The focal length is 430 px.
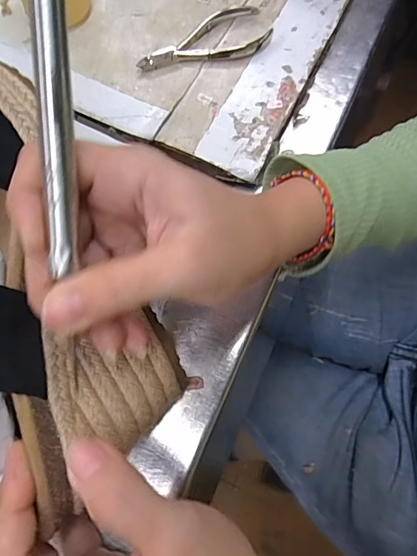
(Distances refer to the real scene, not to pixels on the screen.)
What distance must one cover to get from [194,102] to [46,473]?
233 millimetres

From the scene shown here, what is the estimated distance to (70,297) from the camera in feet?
0.532

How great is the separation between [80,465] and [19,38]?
30.4 cm

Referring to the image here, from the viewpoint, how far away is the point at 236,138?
28.3 centimetres

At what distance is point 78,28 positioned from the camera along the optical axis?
1.029 ft

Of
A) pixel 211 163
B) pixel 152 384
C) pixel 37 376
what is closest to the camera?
pixel 37 376

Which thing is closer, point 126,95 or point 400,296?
point 126,95

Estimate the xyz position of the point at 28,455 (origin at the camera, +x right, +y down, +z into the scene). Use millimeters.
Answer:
(-69, 66, 180)

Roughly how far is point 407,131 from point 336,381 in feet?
0.753

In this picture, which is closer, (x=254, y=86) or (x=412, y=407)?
(x=254, y=86)

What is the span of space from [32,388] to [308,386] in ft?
0.864

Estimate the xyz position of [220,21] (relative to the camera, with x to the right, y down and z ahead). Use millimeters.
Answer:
(9, -199, 307)

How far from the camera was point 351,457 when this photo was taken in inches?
14.35

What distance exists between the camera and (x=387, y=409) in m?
0.378

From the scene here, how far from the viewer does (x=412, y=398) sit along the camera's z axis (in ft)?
1.202

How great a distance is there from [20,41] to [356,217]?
0.930ft

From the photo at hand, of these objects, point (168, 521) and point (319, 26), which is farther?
point (319, 26)

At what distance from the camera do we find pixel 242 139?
0.927 feet

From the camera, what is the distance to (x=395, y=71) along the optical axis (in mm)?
1283

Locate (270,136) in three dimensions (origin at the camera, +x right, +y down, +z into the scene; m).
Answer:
(0.043, -0.098, 0.284)

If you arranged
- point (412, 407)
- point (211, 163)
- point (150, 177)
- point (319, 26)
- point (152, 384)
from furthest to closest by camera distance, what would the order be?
point (412, 407)
point (319, 26)
point (211, 163)
point (152, 384)
point (150, 177)

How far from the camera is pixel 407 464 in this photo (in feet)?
1.138

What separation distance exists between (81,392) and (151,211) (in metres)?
0.086
